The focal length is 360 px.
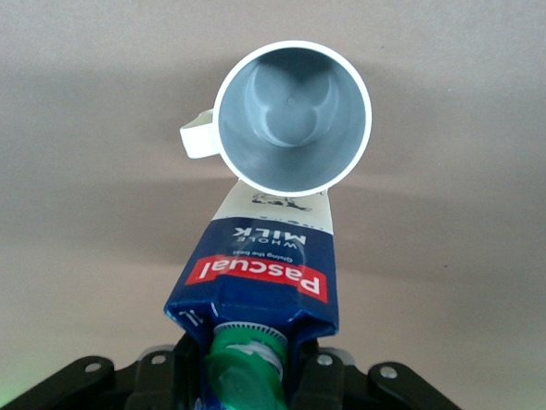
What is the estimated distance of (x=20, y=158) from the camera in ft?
1.000

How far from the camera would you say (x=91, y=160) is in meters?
0.303

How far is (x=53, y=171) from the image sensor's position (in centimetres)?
30.8

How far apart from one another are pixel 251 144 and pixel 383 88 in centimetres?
10.7

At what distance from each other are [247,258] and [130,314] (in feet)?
0.912

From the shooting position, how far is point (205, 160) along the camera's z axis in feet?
0.973

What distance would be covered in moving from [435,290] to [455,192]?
0.324 ft

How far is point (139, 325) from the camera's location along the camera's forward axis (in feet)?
1.220

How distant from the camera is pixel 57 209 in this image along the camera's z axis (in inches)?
12.71

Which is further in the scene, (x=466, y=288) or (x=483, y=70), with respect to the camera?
(x=466, y=288)

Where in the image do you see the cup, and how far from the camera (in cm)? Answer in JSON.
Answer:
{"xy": [292, 112], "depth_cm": 27.3}

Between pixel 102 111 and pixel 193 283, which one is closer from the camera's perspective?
pixel 193 283

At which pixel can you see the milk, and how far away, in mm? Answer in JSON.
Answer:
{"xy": [260, 261], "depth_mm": 141}

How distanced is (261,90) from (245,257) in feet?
0.538

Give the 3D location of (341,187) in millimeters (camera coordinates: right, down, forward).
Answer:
(57, -14, 299)

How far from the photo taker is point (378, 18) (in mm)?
248

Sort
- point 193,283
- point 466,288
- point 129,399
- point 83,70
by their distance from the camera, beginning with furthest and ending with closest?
point 466,288
point 83,70
point 193,283
point 129,399

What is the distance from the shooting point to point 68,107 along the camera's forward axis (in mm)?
285

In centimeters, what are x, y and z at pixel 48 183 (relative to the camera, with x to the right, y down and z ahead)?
(-19.6, -1.9, 31.3)
